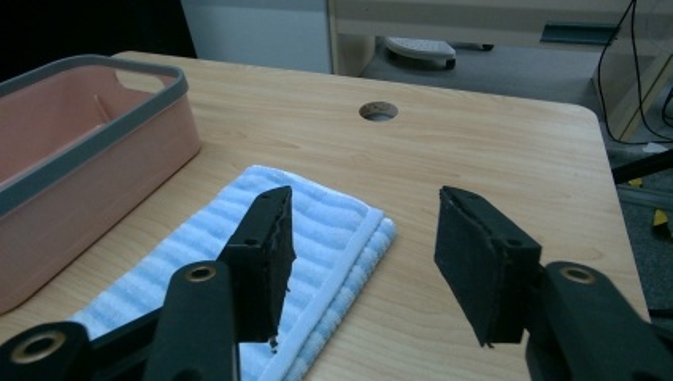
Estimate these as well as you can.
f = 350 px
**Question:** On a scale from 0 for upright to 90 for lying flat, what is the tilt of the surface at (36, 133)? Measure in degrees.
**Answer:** 2

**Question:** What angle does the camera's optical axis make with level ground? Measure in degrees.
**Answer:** 43

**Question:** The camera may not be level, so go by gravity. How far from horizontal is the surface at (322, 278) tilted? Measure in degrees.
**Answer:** 10

